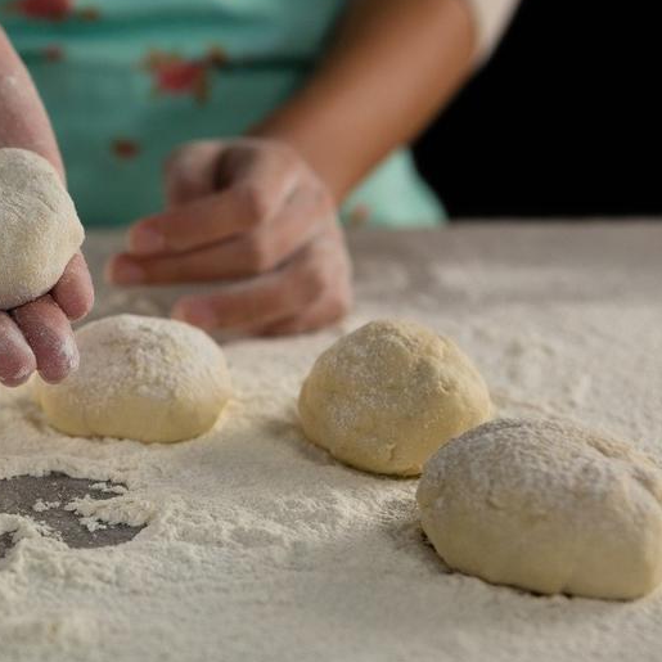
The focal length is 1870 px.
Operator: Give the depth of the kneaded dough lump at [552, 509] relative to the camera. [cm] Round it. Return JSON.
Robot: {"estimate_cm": 63}
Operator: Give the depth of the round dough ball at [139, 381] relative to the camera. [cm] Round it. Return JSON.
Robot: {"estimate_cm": 73}
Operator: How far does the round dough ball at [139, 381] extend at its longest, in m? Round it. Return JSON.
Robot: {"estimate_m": 0.08}
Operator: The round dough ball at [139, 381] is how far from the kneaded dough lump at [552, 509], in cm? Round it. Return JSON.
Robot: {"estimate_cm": 17}
